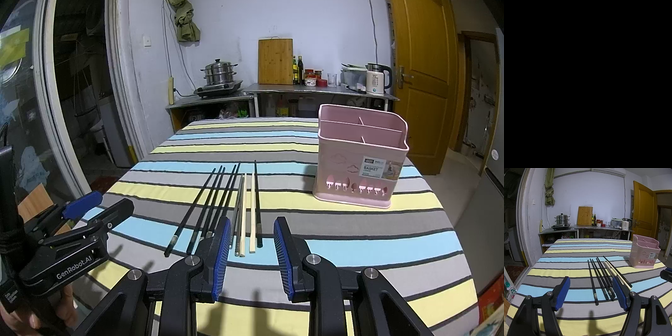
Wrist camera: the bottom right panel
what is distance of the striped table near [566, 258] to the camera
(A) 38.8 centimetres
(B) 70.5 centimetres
(A)
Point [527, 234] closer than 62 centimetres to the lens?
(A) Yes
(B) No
(B)
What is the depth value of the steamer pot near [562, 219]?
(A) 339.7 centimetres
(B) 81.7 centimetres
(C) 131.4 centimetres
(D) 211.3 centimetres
(C)
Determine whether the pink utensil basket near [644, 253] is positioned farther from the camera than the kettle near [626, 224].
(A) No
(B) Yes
(A)
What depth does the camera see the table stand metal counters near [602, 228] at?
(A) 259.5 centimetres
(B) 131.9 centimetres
(B)
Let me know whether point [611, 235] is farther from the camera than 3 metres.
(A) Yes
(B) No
(B)
